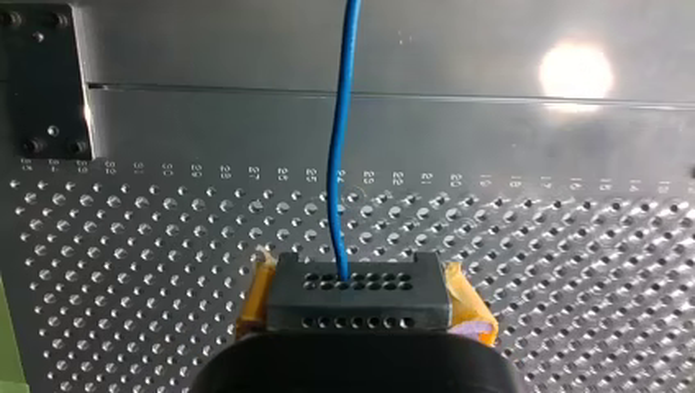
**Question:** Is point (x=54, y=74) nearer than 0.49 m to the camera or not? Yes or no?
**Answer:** yes

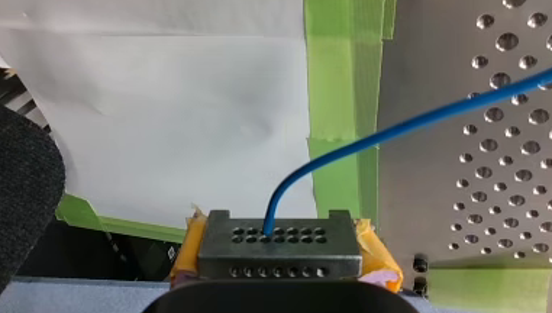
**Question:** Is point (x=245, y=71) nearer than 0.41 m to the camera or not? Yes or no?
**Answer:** yes

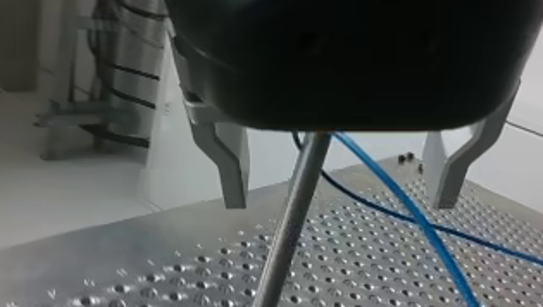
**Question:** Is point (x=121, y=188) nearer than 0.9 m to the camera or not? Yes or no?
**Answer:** no

